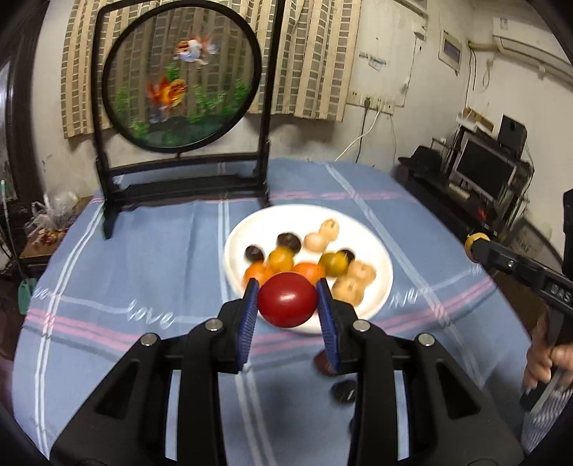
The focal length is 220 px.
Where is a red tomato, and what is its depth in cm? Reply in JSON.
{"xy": [287, 299], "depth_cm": 10.5}
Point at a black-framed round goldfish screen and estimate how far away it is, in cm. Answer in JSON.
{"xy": [181, 82], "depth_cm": 29.0}
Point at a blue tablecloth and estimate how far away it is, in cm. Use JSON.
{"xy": [125, 258], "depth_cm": 29.2}
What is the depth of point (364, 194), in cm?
52.5
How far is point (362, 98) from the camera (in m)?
1.00
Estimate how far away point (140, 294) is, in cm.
24.9
